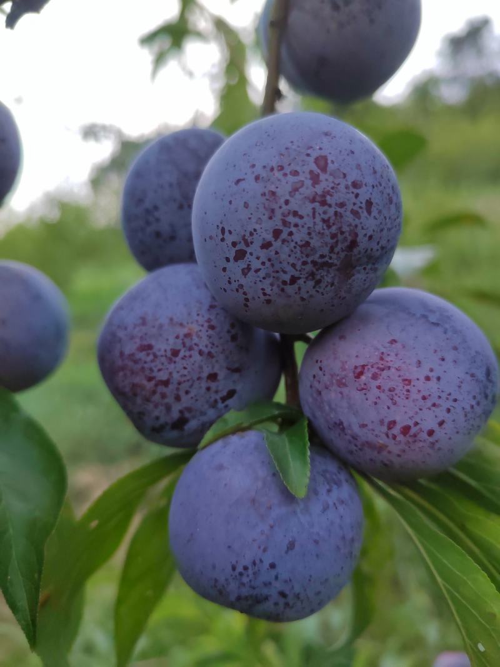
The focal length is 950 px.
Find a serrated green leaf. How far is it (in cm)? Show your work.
Location: (249, 419)
Endpoints: (199, 444), (295, 407)
Apparent size = √((295 − 199)² + (444 − 407)²) = 103 px
Real size ≈ 2.6 cm
Depth = focal length × real size / apparent size = 950 × 2.6 / 103 = 24.0 cm
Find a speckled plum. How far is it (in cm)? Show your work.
Location: (297, 220)
Endpoints: (255, 325), (337, 120)
Apparent size = √((337 − 255)² + (325 − 120)²) = 221 px
Real size ≈ 5.1 cm
Depth = focal length × real size / apparent size = 950 × 5.1 / 221 = 21.9 cm
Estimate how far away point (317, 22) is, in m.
0.281
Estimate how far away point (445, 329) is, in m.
0.234
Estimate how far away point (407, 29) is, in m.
0.289
